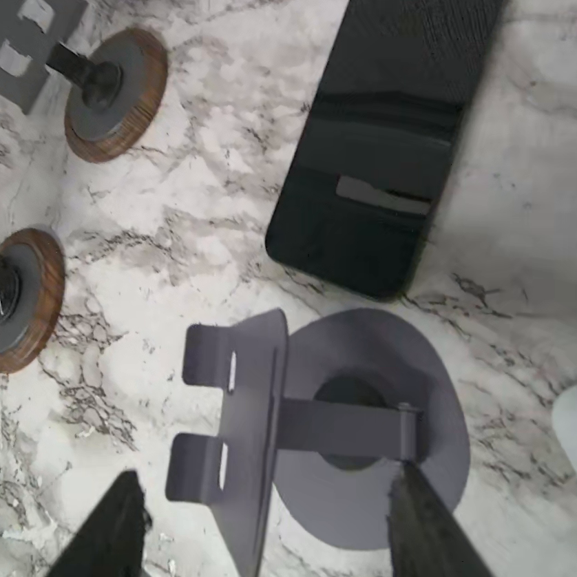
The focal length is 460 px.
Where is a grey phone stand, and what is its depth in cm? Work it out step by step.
Pixel: (380, 410)
Endpoints: (167, 481), (448, 376)
Size in pixels = √((448 - 167)² + (481 - 376)²) = 300 px
Real size ≈ 10.7 cm
Depth = focal length × real size / size in pixels = 460 × 10.7 / 300 = 16.4 cm
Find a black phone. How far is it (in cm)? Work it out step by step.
Pixel: (371, 166)
Endpoints: (319, 85), (458, 134)
Size in pixels = √((458 - 319)² + (134 - 85)²) = 147 px
Real size ≈ 7.0 cm
Depth = focal length × real size / size in pixels = 460 × 7.0 / 147 = 21.9 cm
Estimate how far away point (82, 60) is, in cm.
31.6
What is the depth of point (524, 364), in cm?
16.2
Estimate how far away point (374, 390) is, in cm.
18.3
